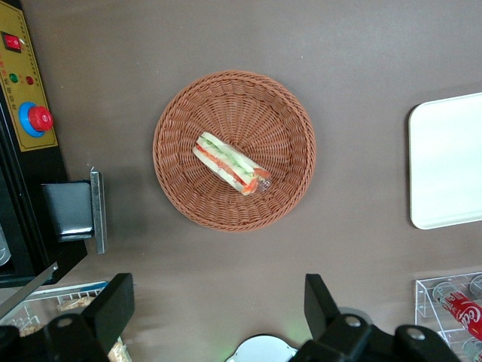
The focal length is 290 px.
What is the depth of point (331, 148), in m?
0.579
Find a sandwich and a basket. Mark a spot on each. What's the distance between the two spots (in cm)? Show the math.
Sandwich: pixel (230, 163), depth ≈ 48.7 cm
Basket: pixel (181, 113), depth ≈ 52.6 cm
Difference across the image ≈ 12.9 cm
Depth difference = 52.6 − 48.7 = 3.9 cm
Straight-line distance = √(difference across the image² + depth difference²) = √(12.9² + 3.9²) = 13.5 cm
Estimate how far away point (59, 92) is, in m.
0.545
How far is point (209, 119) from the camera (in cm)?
54.8
